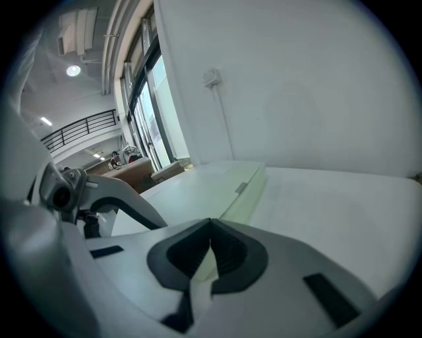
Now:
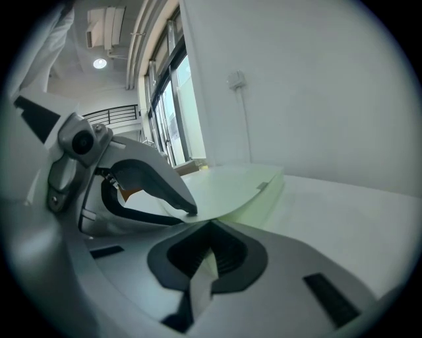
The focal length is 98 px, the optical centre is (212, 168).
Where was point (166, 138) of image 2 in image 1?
[148, 141]
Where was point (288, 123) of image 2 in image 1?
[266, 116]
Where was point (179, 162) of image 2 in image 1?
[164, 164]
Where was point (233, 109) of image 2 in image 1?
[211, 107]
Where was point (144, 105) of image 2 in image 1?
[122, 109]
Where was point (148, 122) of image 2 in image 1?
[128, 126]
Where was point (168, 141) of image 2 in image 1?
[150, 144]
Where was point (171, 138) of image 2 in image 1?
[153, 141]
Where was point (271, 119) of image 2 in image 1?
[249, 114]
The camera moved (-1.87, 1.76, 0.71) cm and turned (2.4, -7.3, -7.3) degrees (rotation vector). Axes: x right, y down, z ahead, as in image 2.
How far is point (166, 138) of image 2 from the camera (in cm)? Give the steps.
In image 1: (148, 141)
Lens distortion: too large to triangulate
Estimated depth ~ 227.6 cm
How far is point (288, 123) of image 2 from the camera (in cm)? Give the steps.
In image 1: (266, 116)
Lens distortion: too large to triangulate
Estimated depth ~ 33.4 cm
